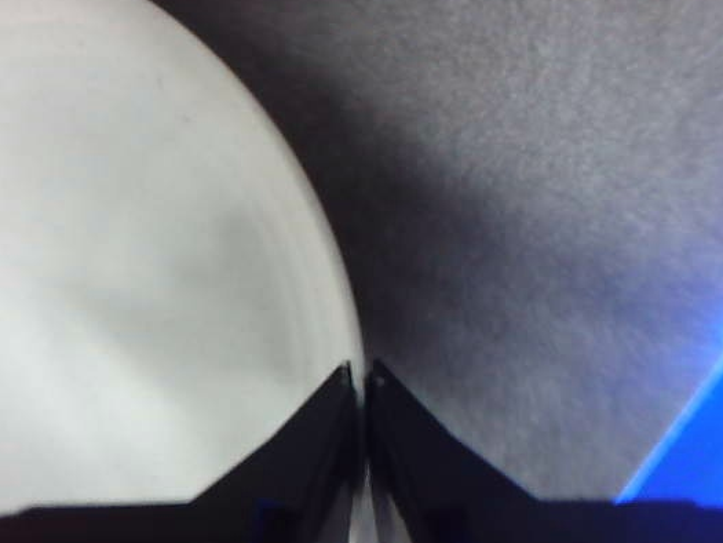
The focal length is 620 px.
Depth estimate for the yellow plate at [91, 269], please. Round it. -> That's 18 cm.
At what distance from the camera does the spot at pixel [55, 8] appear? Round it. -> Maybe 16 cm.
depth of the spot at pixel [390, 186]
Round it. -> Maybe 17 cm.
